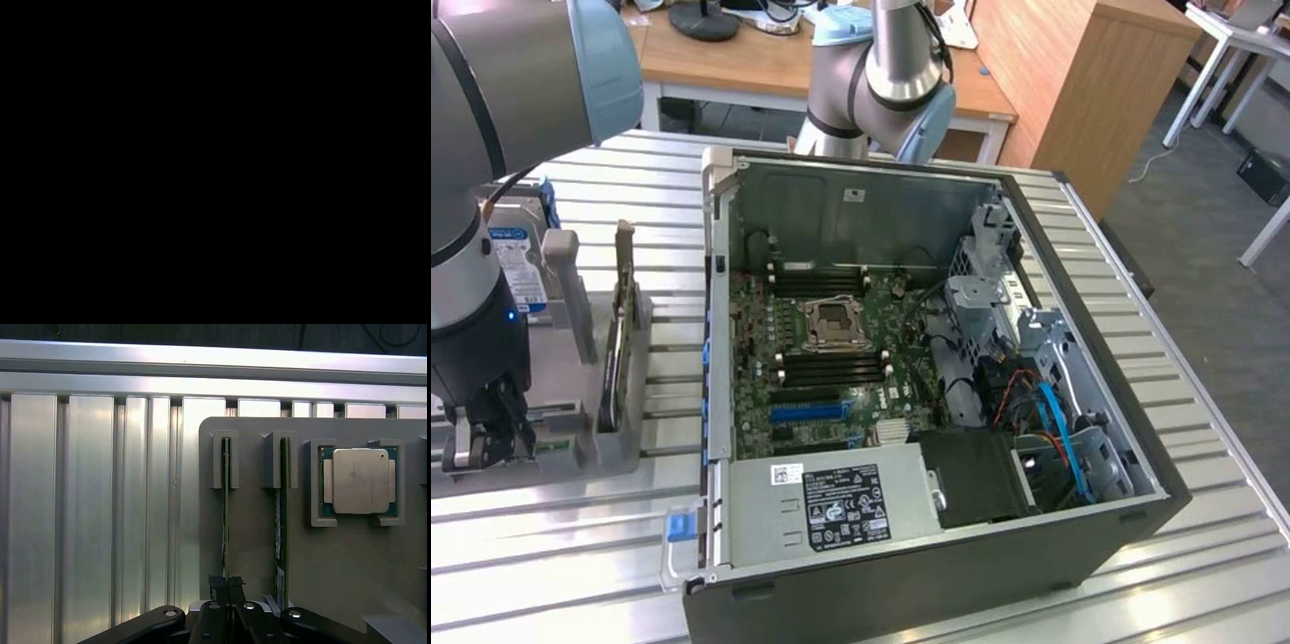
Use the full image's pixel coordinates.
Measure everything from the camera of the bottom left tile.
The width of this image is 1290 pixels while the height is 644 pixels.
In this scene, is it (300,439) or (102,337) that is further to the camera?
(102,337)

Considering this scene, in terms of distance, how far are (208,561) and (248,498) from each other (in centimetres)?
5.2

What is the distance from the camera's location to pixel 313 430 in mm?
185

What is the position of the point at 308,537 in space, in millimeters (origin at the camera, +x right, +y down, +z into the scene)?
(66, 35, 182)

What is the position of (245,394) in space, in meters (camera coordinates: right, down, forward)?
(0.024, -0.067, 0.190)

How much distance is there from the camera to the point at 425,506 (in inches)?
7.37

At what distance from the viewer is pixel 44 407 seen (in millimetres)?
182

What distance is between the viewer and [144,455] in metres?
0.187

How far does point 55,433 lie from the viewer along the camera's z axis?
0.183m

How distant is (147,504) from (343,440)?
0.146m

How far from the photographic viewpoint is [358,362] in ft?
0.637

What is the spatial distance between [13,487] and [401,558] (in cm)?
28.0

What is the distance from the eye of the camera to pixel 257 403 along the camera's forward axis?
0.189 meters

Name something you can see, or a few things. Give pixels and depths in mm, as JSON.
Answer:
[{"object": "ram", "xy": [226, 514], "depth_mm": 156}]

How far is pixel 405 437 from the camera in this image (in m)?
0.188

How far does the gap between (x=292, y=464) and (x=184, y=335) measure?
1.059 metres
